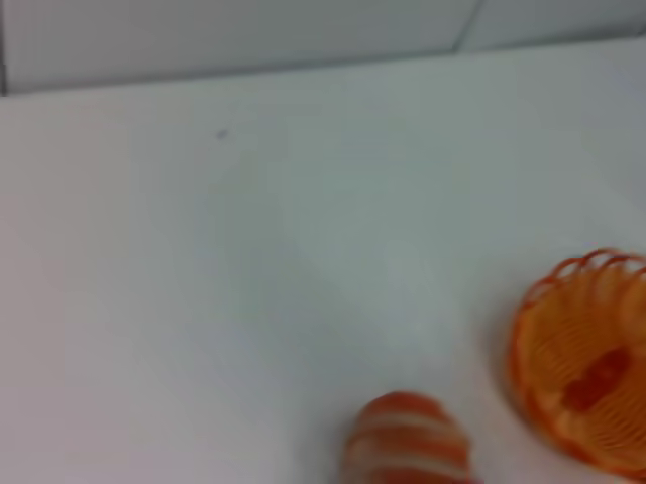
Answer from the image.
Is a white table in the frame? yes
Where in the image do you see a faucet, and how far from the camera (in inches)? not in view
